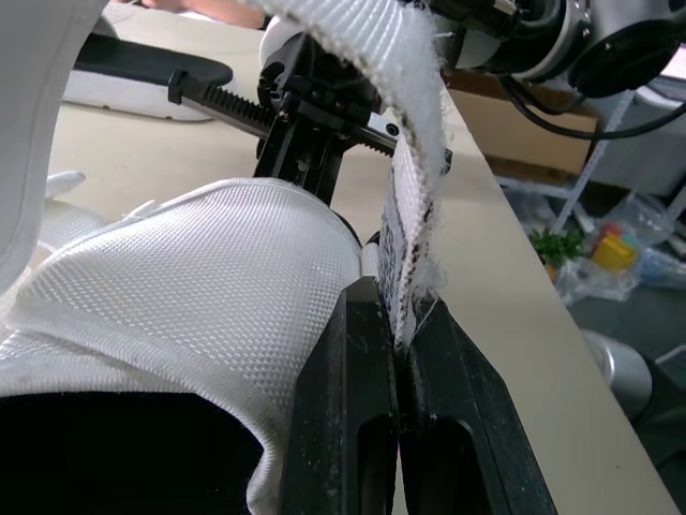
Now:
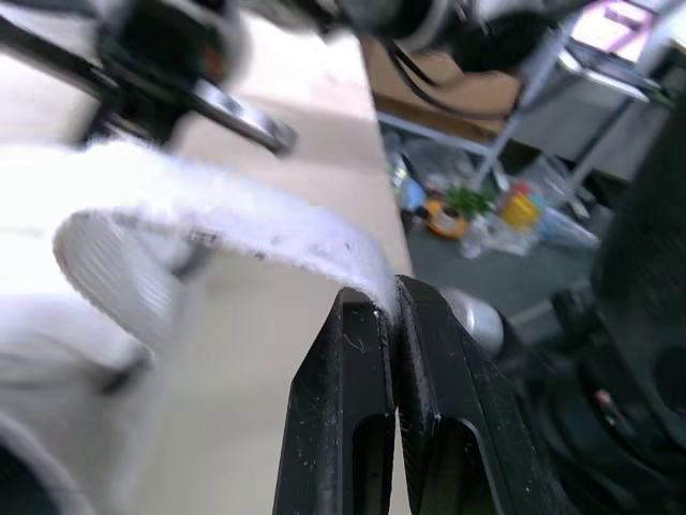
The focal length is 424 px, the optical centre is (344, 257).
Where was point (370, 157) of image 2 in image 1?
[485, 187]
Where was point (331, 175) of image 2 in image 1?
[451, 206]
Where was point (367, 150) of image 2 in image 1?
[480, 182]
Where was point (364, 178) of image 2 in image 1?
[485, 207]
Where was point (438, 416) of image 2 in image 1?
on the gripper
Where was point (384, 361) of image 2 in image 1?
on the gripper
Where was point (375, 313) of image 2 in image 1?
on the gripper
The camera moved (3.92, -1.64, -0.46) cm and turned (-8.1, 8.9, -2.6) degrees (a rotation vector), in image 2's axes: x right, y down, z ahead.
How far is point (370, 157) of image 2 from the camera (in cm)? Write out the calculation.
Same point in image 1: (485, 187)
Lens distortion: small
With the camera's turn undone = (485, 187) rotated by (8.1, -8.9, 2.6) degrees = (422, 133)
Parallax in x = 422 - 370 = 52 px
Pixels from centre = 422 - 344 = 78 px
Depth = (focal length × move right - pixels from centre × move ahead) / parallax = (424 × 3.92 - 78 × (-0.46)) / 52 = (1662.08 - (-35.88)) / 52 = 1697.96 / 52 = 32.7 cm
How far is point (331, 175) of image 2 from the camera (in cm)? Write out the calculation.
Same point in image 1: (451, 206)
Lens distortion: small
With the camera's turn undone = (451, 206) rotated by (8.1, -8.9, 2.6) degrees = (388, 149)
Parallax in x = 388 - 331 = 57 px
Pixels from centre = 388 - 344 = 44 px
Depth = (focal length × move right - pixels from centre × move ahead) / parallax = (424 × 3.92 - 44 × (-0.46)) / 57 = (1662.08 - (-20.24)) / 57 = 1682.32 / 57 = 29.5 cm
